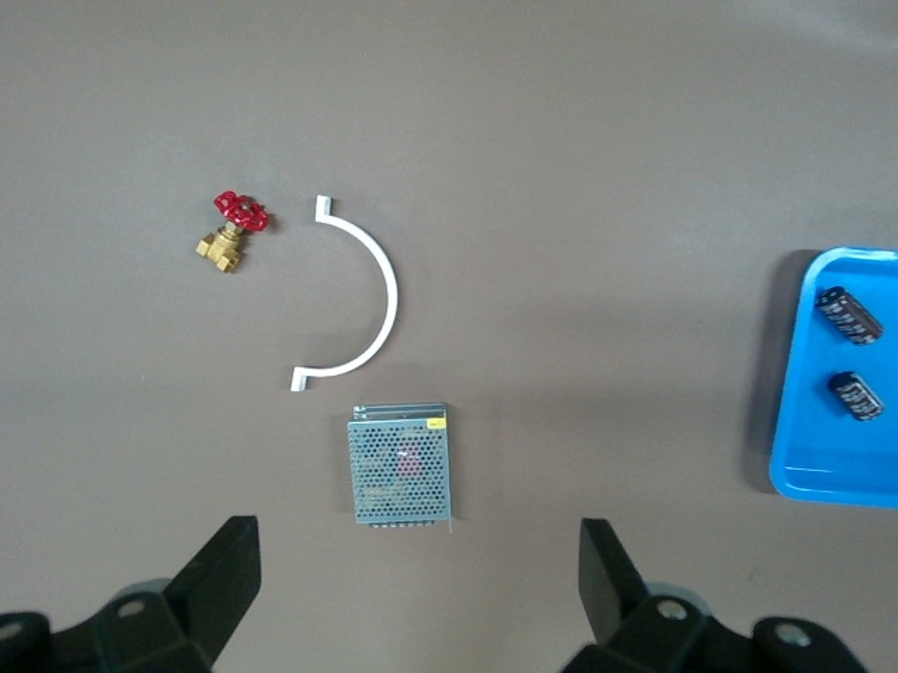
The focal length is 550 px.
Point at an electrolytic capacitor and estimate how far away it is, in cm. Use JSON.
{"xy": [836, 304], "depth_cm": 53.3}
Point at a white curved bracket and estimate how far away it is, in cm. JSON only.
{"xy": [323, 206], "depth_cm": 52.8}
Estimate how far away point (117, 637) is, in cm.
9.6
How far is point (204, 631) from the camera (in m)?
0.12
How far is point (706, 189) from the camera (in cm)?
54.8
